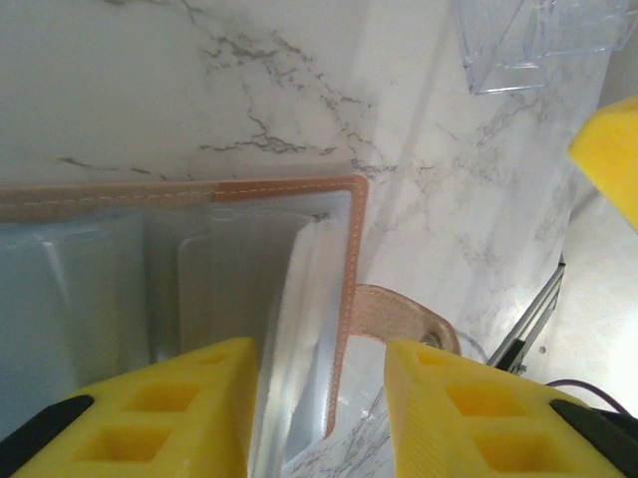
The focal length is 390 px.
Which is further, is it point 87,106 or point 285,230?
point 285,230

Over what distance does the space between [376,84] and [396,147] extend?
0.092 ft

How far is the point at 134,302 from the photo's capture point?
7.9 cm

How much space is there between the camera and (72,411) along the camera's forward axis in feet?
0.199

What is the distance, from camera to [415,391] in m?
0.069

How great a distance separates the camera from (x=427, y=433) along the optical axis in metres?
0.063

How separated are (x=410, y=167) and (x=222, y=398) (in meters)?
0.122

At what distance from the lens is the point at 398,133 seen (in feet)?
0.483

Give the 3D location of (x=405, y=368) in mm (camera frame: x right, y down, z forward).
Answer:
(17, 26, 77)

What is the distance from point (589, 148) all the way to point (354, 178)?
77mm

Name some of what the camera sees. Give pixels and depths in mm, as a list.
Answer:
- tan-pink wallet (344,259): 137 mm

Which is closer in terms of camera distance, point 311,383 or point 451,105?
point 311,383

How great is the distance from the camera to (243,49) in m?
0.089

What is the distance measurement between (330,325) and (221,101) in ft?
0.273

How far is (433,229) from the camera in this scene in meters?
0.192

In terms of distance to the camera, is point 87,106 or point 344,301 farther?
point 344,301

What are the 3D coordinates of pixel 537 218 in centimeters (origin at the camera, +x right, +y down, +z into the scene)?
(20.7, -1.8, 36.4)

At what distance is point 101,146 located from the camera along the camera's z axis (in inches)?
2.85
